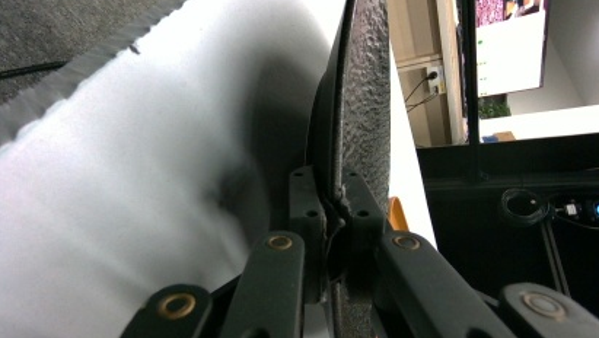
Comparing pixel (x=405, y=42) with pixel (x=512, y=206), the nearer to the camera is pixel (x=512, y=206).
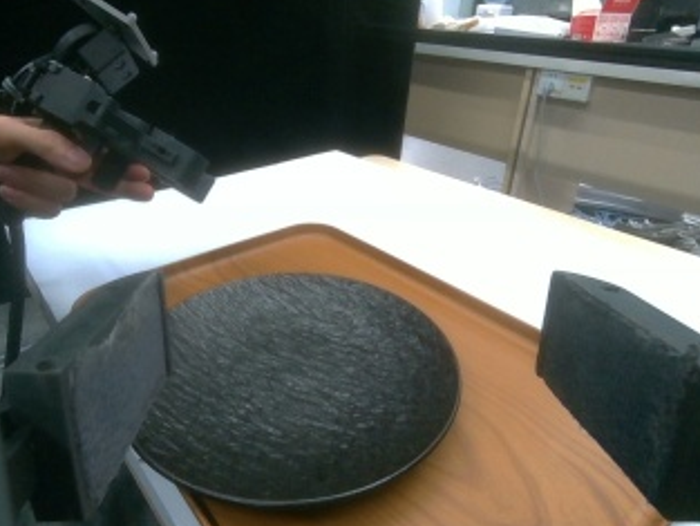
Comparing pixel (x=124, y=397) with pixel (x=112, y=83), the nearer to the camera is pixel (x=124, y=397).
